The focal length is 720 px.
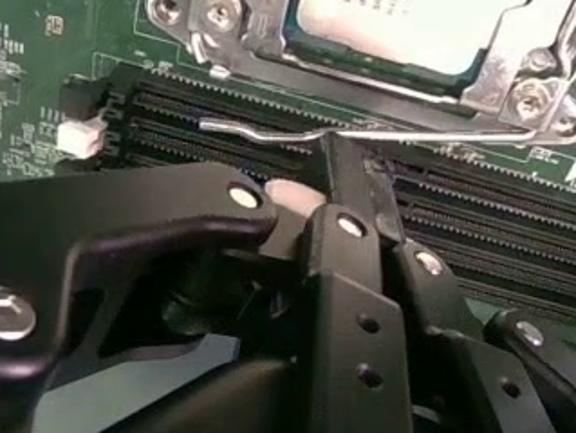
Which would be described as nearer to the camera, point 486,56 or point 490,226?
point 486,56

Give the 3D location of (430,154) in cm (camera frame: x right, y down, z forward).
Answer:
(3.4, -1.5, 17.2)

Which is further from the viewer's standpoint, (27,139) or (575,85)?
(27,139)

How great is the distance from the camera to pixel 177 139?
17.6 cm

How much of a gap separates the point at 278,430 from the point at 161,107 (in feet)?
0.359

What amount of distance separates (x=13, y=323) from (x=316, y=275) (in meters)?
0.043

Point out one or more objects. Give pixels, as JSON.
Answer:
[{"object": "thin wire lever", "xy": [266, 136]}]

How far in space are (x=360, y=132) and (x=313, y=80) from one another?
1.7cm

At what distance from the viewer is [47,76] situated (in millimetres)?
175

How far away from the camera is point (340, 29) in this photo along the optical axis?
15.0cm

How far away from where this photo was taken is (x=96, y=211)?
0.090 meters

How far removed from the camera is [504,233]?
18.2cm

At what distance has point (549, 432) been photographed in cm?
9.0

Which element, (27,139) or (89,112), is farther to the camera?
(27,139)

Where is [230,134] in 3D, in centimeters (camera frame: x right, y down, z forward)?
(-1.4, -2.0, 17.5)

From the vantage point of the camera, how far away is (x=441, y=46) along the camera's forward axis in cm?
15.0

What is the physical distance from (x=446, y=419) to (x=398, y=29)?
0.085m

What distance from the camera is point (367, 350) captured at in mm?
86
